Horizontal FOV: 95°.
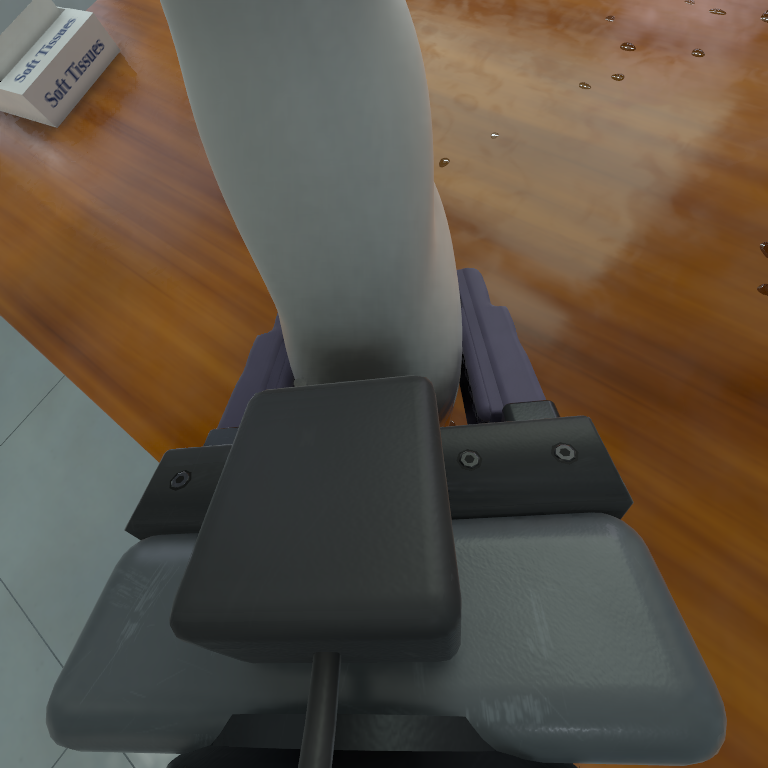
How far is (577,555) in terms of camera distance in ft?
0.176

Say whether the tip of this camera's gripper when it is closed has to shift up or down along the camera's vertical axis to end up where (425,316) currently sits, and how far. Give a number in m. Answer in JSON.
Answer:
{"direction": "down", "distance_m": 0.018}

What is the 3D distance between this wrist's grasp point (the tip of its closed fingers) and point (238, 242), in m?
0.270

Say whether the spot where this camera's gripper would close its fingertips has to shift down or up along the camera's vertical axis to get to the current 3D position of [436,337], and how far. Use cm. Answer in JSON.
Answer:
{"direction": "down", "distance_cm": 2.2}

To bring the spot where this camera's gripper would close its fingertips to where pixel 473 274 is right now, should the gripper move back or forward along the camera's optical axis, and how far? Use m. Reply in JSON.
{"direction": "back", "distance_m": 0.019}

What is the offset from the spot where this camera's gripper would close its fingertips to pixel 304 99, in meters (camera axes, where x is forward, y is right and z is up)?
(-0.110, -0.010, 0.003)

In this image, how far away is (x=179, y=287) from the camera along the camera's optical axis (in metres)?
0.349

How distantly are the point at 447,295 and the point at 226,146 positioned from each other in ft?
0.183

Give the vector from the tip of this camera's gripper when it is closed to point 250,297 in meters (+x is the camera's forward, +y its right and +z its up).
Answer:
(0.179, -0.126, 0.048)

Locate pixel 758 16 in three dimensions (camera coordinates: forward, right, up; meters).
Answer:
(0.341, 0.362, 0.355)

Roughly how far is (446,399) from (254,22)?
0.272ft

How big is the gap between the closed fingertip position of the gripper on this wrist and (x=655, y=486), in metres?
0.231

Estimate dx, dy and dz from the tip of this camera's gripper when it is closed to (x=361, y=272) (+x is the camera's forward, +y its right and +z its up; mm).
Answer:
(-92, -4, -14)

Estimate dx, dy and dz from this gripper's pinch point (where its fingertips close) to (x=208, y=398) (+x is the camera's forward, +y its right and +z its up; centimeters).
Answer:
(15.6, -15.4, -4.6)

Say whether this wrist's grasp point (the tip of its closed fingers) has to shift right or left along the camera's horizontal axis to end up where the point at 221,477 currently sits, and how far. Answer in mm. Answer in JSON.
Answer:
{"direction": "left", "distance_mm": 22}

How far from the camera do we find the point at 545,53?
14.42 inches

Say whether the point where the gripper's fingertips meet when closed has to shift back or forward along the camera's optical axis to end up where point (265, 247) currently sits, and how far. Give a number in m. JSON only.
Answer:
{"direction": "back", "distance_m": 0.093}

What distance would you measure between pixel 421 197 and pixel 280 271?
0.092 feet

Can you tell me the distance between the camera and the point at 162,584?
0.197ft

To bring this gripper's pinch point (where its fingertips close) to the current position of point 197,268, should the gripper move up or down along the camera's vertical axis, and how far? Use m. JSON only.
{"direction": "up", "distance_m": 0.082}
